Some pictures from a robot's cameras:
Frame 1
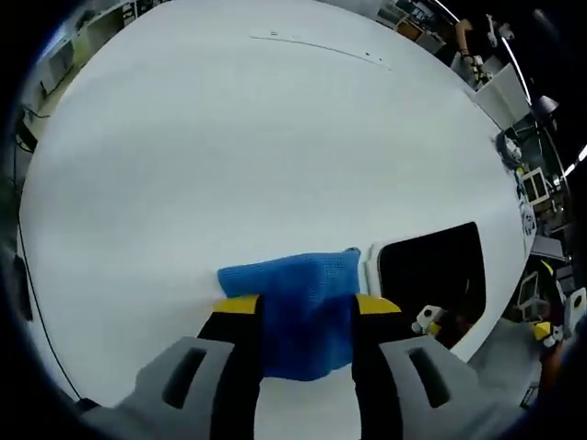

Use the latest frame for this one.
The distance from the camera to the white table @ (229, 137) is 16.2 cm.
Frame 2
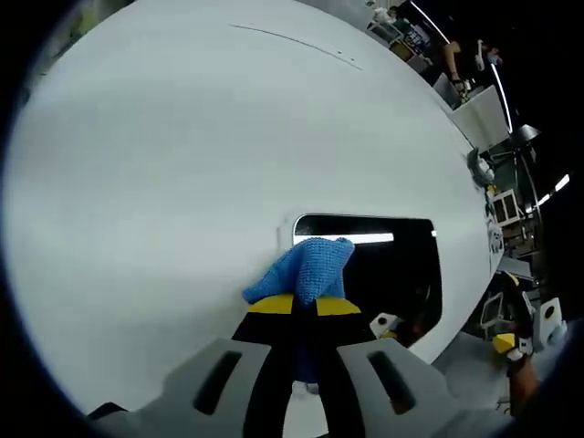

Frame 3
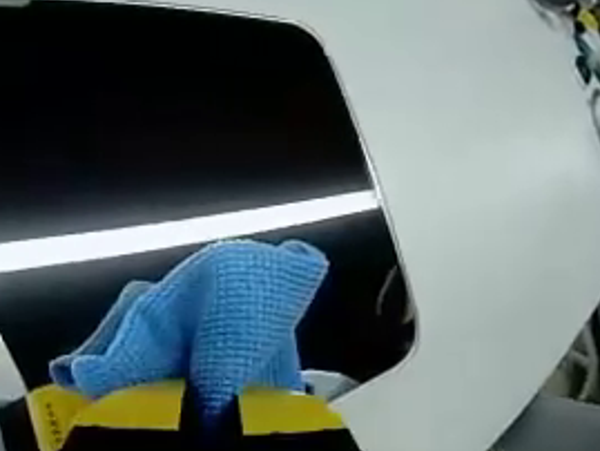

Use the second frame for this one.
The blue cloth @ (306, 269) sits 11.5 cm from the camera.
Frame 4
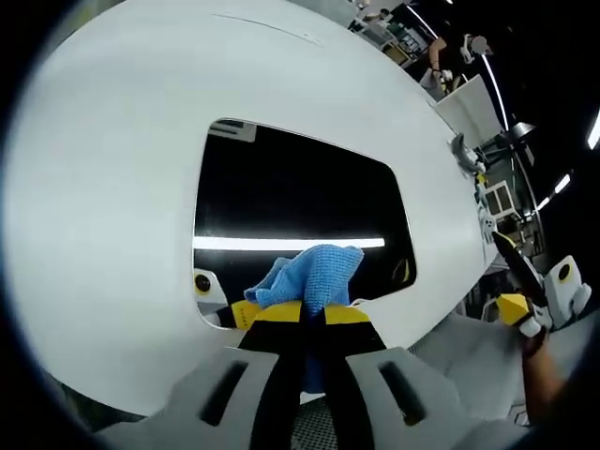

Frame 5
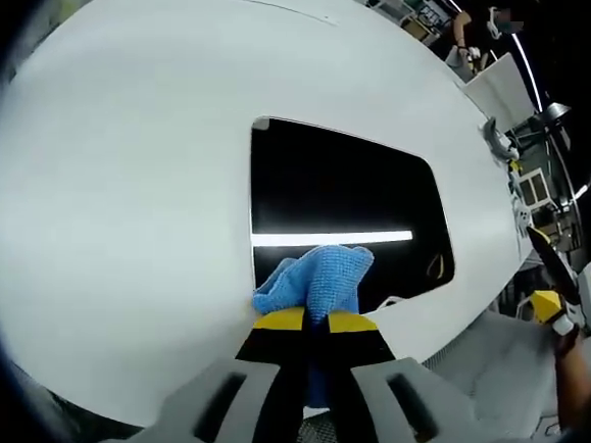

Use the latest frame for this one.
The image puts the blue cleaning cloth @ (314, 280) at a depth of 11.7 cm.
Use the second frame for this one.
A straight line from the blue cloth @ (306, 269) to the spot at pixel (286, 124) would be 14.4 cm long.
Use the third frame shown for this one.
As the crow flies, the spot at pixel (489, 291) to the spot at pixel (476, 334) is 3.2 cm.
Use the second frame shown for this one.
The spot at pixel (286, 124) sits 18.1 cm from the camera.
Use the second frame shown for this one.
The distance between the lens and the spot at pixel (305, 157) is 17.8 cm.
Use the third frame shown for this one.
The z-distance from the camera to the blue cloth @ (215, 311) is 11.7 cm.
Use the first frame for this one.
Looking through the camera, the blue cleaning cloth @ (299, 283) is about 10.9 cm away.
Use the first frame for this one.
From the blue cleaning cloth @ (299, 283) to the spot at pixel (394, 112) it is 27.7 cm.
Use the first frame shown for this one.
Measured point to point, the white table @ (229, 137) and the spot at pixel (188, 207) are 7.4 cm apart.
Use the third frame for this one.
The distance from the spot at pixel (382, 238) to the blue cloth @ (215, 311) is 11.0 cm.
